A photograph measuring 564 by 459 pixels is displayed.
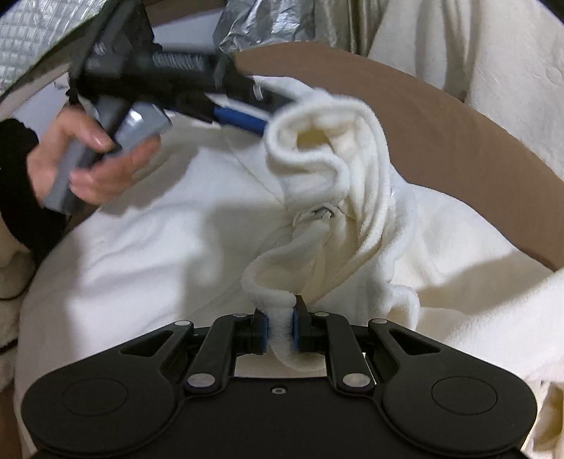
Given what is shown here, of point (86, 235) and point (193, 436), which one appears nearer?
point (193, 436)

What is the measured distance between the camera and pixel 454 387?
4.7 cm

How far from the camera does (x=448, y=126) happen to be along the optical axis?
298mm

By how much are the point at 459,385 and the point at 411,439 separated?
2.3cm

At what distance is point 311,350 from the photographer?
9.3cm

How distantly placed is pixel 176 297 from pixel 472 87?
0.686m

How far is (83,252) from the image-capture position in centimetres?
21.7

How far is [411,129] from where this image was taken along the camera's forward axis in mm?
300

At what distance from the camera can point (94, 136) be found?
0.142 m

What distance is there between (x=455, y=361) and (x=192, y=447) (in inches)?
2.75

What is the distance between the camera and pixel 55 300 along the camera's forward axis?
18.7 centimetres

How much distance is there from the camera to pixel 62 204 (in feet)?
0.513

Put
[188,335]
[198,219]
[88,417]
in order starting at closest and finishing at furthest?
[88,417] < [188,335] < [198,219]

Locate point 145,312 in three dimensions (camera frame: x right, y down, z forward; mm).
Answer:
(-98, 49, 178)

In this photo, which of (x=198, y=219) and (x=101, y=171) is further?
(x=198, y=219)

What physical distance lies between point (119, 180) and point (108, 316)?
0.360ft

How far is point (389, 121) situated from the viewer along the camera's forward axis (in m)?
0.313

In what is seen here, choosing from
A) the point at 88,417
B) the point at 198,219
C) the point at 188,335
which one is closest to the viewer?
the point at 88,417

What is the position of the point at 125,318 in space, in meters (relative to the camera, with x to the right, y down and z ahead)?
(-0.115, 0.055, 0.175)

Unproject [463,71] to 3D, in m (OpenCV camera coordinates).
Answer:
(0.456, -0.423, 0.401)

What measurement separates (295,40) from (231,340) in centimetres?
119.9

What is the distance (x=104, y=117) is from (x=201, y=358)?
18.9 cm
